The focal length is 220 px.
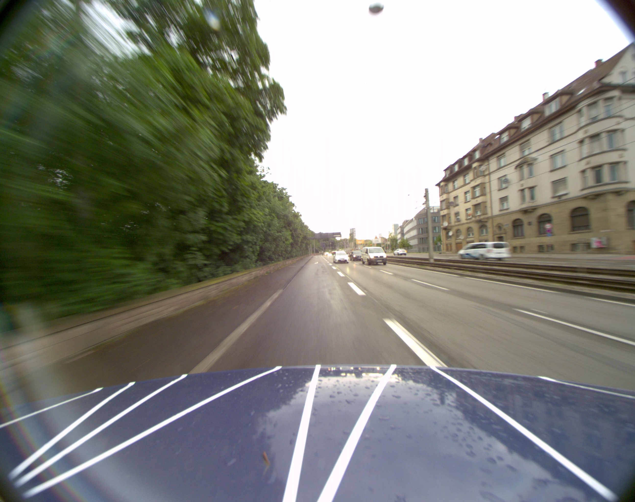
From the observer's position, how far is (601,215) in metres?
22.3

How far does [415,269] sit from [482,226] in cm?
3006

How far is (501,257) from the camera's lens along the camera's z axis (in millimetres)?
20125

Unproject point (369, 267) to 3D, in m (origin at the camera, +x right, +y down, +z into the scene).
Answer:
(4.80, 1.32, 21.25)

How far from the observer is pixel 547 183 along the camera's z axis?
2726cm

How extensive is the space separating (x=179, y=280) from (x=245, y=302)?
2710mm

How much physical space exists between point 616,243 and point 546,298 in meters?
26.5

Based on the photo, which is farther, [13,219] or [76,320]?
[76,320]

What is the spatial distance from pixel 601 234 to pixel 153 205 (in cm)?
3675

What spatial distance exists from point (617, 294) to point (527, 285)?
2.16 metres

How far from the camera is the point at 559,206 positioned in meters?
26.1

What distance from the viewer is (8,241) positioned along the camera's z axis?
214cm

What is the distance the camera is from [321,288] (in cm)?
1005

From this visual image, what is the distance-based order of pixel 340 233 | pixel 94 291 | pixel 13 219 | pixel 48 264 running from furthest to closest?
pixel 340 233 → pixel 94 291 → pixel 48 264 → pixel 13 219

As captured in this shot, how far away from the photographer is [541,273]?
38.2 feet

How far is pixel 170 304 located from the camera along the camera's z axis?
209 inches

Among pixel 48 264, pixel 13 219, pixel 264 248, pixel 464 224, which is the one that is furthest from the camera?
pixel 464 224

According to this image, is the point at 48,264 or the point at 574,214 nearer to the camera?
the point at 48,264

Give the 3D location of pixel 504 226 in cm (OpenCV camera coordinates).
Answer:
(2818, -410, 3379)

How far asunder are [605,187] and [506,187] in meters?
11.6

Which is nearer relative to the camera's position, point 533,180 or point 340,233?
point 533,180

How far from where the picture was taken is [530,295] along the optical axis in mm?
7421

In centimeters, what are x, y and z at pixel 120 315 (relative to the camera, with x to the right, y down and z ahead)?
(-358, 112, 403)
